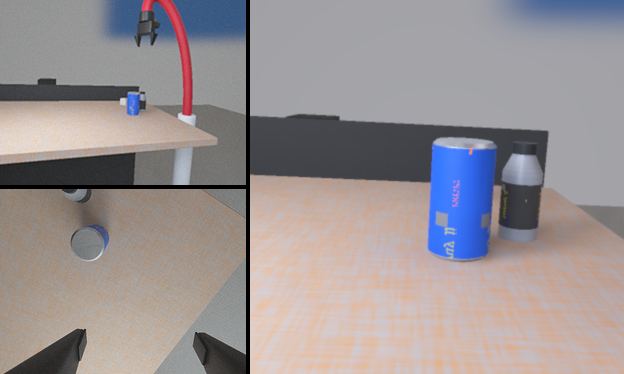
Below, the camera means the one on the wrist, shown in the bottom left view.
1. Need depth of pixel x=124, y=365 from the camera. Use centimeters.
59.2 cm
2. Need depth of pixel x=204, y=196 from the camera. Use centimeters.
41.0 cm
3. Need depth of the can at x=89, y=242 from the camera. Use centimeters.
32.8 cm
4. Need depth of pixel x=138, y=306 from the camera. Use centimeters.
51.3 cm
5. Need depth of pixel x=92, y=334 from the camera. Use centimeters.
54.8 cm
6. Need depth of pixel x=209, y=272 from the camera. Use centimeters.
47.6 cm
